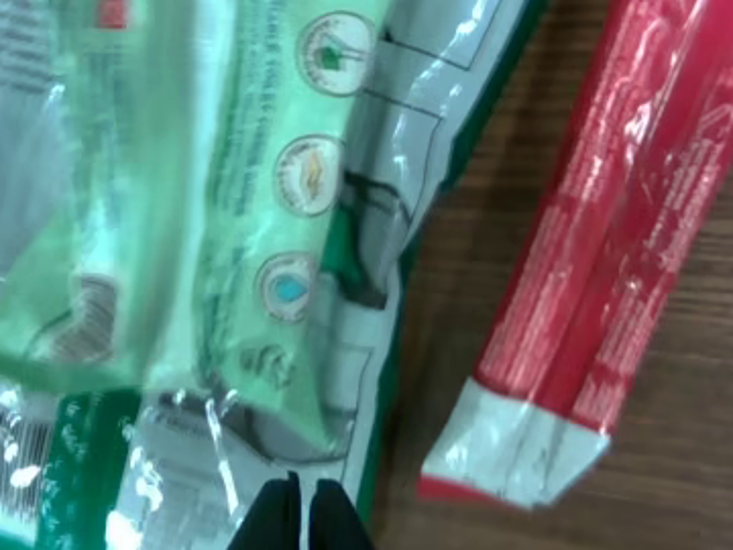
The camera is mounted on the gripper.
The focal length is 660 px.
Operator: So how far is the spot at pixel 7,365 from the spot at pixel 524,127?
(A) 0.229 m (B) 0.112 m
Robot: B
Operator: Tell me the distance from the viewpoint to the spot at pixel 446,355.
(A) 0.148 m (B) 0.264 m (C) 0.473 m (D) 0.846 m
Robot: A
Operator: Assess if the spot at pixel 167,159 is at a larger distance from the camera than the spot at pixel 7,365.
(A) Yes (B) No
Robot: B
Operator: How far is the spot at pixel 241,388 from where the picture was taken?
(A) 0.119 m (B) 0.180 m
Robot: A
